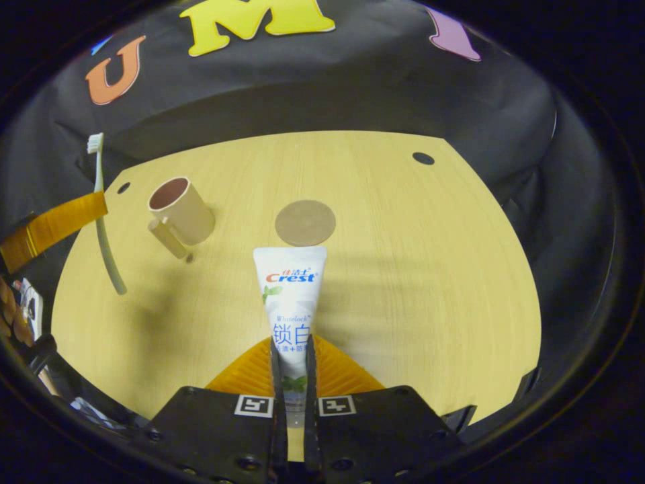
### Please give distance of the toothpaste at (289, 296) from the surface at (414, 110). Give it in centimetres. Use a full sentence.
Measured in 3D, the distance from the toothpaste at (289, 296) to the surface at (414, 110) is 51.2 centimeters.

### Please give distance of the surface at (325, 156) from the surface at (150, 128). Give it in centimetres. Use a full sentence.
Measured in 3D, the distance from the surface at (325, 156) to the surface at (150, 128) is 48.0 centimeters.

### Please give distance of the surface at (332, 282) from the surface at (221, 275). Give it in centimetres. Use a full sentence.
Measured in 3D, the distance from the surface at (332, 282) to the surface at (221, 275) is 14.5 centimeters.

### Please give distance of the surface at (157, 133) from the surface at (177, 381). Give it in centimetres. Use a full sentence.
Measured in 3D, the distance from the surface at (157, 133) to the surface at (177, 381) is 63.5 centimeters.

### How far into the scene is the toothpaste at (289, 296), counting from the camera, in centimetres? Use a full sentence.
From the lens, the toothpaste at (289, 296) is about 12.8 centimeters away.

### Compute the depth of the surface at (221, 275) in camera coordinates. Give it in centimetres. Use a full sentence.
The photo places the surface at (221, 275) at a depth of 25.7 centimeters.

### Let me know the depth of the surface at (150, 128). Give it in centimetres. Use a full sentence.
Seen from the camera, the surface at (150, 128) lies at a depth of 35.5 centimeters.

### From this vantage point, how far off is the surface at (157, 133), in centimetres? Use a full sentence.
The surface at (157, 133) is at a depth of 37.9 centimeters.

